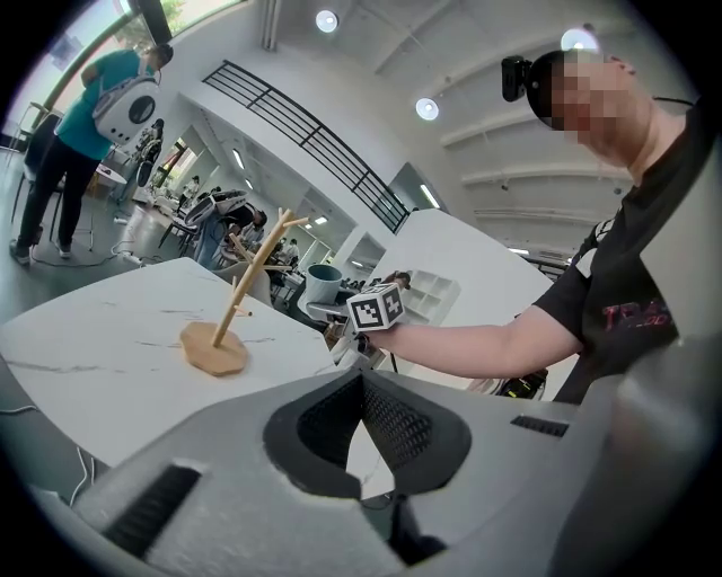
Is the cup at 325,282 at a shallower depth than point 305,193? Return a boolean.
True
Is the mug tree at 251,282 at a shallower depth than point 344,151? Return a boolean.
True
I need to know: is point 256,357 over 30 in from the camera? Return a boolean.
False
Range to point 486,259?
2.100 m.
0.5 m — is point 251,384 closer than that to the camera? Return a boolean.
True
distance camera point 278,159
2.736 m, roughly.
